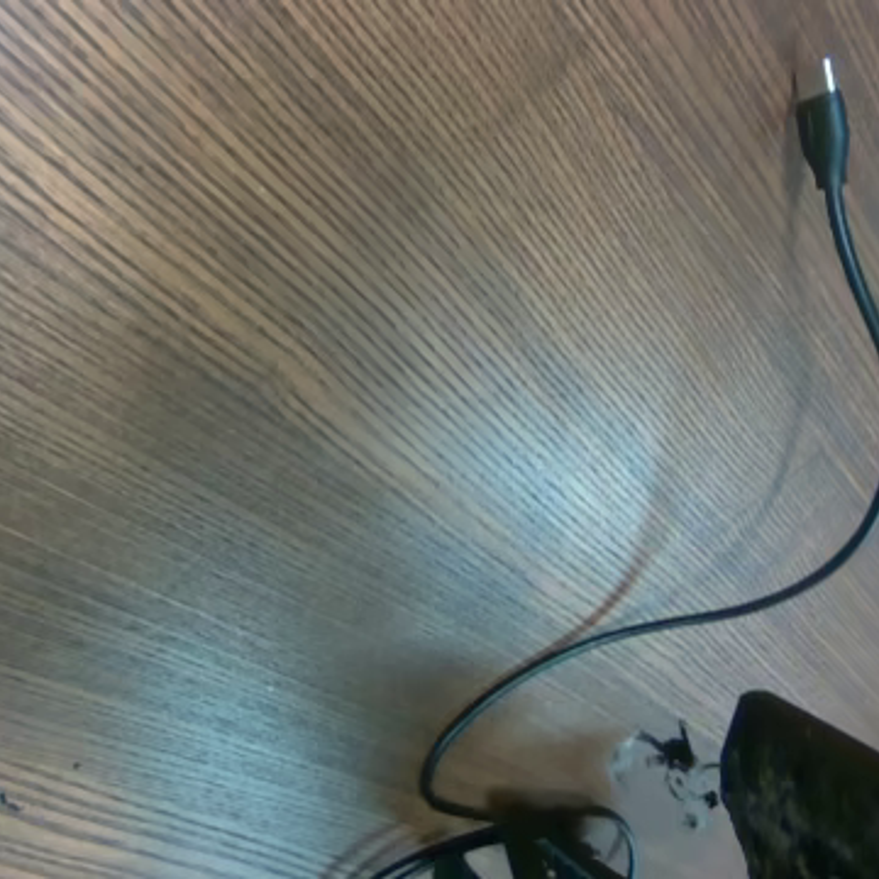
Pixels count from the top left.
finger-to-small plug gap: 18.6 cm.
